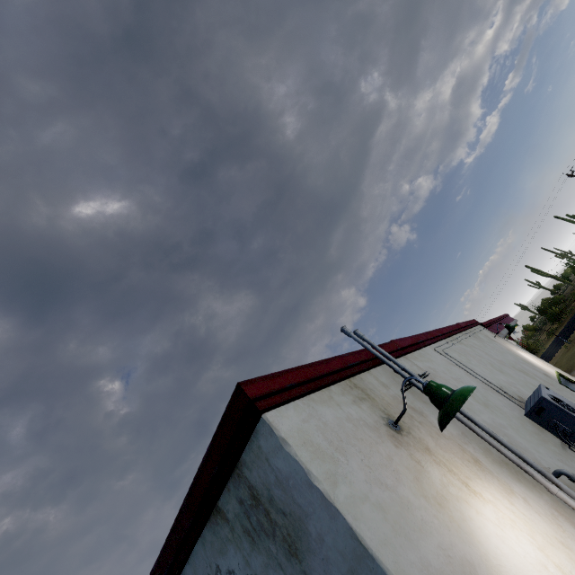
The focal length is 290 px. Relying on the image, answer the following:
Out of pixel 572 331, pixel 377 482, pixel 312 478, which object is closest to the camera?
pixel 312 478

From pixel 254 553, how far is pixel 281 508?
499 mm

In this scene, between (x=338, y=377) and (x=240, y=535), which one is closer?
(x=240, y=535)

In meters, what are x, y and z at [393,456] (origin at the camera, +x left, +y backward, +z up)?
(-0.83, -2.23, -1.31)

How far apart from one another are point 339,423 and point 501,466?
1782mm

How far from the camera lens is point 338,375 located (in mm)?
2883

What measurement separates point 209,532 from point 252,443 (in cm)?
101

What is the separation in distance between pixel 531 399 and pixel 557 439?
58 cm

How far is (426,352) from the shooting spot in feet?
16.1

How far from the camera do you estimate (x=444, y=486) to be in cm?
217

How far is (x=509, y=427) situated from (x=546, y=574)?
211 centimetres

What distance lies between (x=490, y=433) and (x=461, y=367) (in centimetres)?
211

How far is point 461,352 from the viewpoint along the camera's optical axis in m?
5.87

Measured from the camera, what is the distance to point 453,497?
2105mm

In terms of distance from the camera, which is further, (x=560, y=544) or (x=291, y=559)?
(x=560, y=544)

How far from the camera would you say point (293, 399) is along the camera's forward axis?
7.53 ft

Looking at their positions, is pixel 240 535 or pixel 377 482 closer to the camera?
pixel 377 482

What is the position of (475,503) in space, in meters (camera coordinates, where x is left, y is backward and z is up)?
(-1.40, -2.14, -1.61)

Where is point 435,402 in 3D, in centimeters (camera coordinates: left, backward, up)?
(-119, -231, -93)

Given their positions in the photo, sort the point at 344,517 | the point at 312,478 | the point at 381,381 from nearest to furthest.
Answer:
the point at 344,517, the point at 312,478, the point at 381,381

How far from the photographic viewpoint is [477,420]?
3100 mm

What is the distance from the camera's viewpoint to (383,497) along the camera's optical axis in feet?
6.06

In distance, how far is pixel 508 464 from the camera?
110 inches
